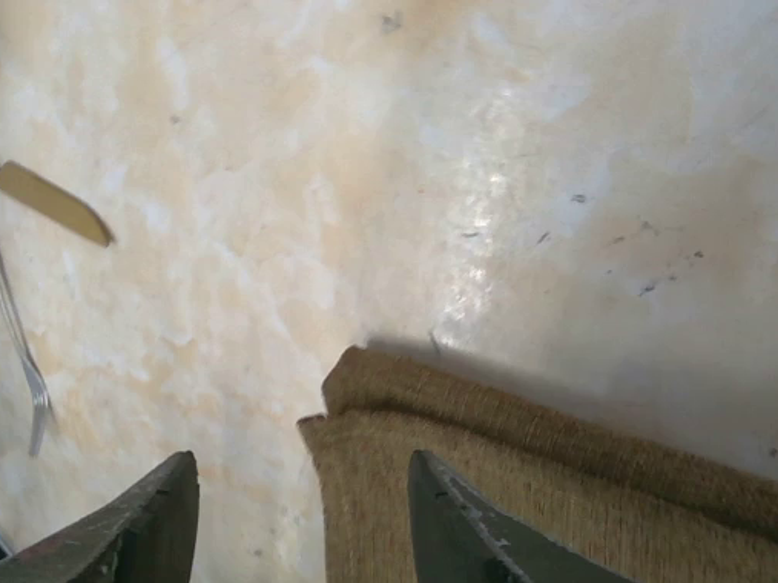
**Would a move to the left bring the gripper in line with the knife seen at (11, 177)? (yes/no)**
Yes.

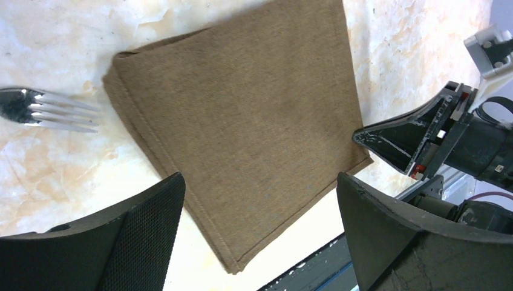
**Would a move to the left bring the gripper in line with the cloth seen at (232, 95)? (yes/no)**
Yes.

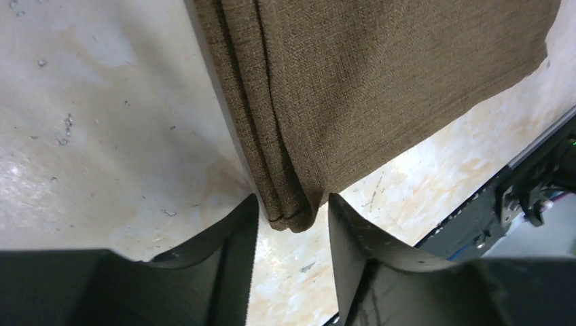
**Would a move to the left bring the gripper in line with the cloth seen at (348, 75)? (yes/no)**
No.

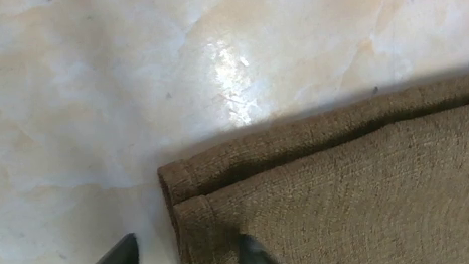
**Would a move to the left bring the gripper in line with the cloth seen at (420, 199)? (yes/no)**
No.

